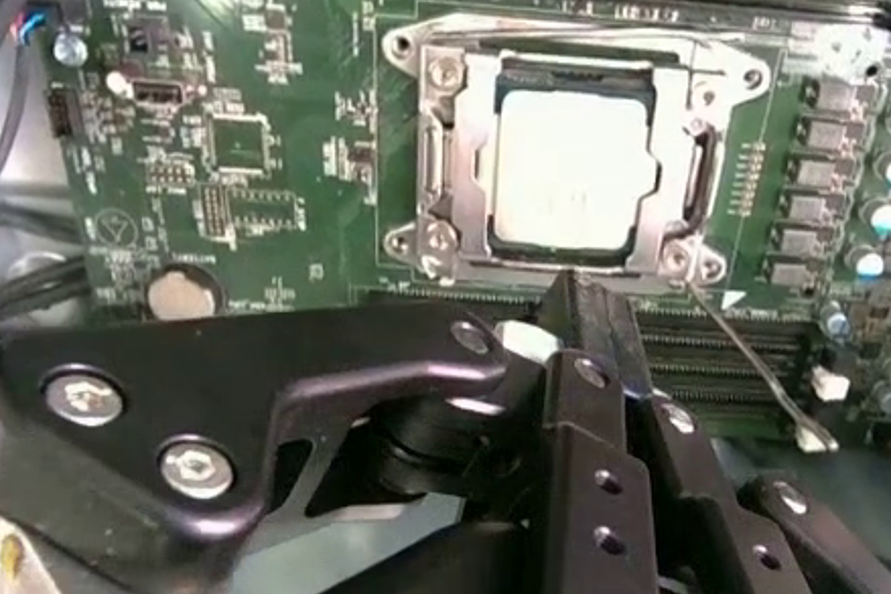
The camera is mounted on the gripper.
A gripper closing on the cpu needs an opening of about 0.044 m.
